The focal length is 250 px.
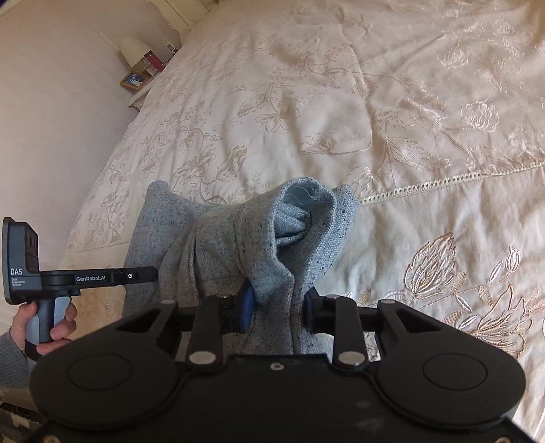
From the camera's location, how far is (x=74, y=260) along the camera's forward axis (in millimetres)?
557

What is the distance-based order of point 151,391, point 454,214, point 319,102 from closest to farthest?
point 151,391 < point 454,214 < point 319,102

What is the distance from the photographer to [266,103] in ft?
1.29

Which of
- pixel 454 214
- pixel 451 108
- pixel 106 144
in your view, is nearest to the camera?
pixel 454 214

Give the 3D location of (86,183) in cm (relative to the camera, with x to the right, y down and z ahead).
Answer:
(-128.8, -25.6, 133.0)

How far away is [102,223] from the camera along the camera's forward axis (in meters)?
0.53

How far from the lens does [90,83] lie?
1.31 metres

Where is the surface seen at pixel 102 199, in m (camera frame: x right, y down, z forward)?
(-0.503, -0.063, 0.597)

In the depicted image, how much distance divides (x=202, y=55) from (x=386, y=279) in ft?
3.51

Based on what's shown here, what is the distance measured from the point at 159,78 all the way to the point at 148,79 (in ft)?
2.60

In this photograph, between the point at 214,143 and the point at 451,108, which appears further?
the point at 214,143

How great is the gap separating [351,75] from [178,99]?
550 mm

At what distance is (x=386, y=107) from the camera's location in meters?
0.27

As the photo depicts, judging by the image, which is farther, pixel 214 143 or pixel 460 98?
pixel 214 143

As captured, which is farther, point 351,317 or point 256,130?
point 256,130

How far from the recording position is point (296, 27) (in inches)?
21.65

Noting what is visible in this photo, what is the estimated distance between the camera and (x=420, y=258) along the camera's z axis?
7.16 inches

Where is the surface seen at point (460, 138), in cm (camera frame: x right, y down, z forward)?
(18.4, -8.6, 20.5)

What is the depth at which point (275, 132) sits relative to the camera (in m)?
0.34

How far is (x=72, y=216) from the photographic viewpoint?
4.026 feet

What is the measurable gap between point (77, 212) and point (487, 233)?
183.7cm

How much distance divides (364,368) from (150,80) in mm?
2138

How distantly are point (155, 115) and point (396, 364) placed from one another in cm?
86.2
